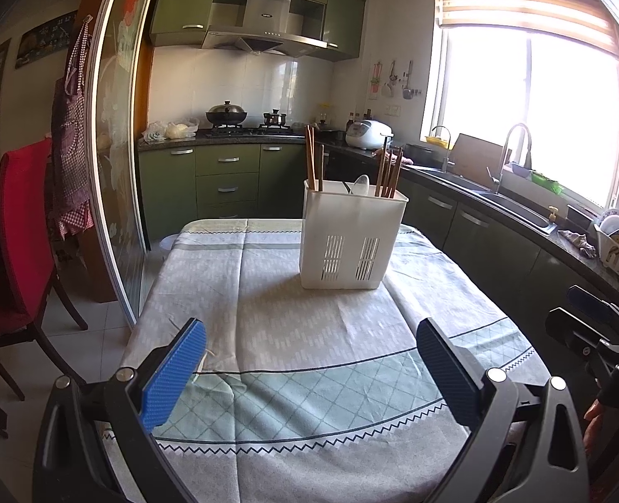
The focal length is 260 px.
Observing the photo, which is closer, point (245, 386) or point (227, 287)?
point (245, 386)

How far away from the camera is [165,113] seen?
165.7 centimetres

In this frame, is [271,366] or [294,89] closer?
[271,366]

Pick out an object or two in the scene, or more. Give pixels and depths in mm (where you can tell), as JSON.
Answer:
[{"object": "white plastic holder", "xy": [350, 236], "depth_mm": 354}, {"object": "pale spoon", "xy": [361, 184]}, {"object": "patterned grey-green tablecloth", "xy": [313, 394], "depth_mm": 241}]

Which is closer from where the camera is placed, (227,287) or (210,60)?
(227,287)

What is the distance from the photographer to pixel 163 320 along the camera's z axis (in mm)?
298

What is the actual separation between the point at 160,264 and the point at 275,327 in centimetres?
155.8

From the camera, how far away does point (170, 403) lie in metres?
0.068

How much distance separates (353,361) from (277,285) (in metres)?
0.172

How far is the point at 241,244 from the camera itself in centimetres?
49.8

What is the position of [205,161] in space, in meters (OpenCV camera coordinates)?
(-0.712, -0.613, 1.569)

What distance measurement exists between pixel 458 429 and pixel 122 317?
58.87 inches

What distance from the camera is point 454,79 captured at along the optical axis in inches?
50.94

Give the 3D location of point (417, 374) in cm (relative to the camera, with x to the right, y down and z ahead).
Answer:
(13.1, 15.0, 26.7)

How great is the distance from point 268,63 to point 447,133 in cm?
162.5

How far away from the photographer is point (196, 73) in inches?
63.08

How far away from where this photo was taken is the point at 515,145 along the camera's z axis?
3.448 feet

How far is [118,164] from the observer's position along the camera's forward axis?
940 millimetres
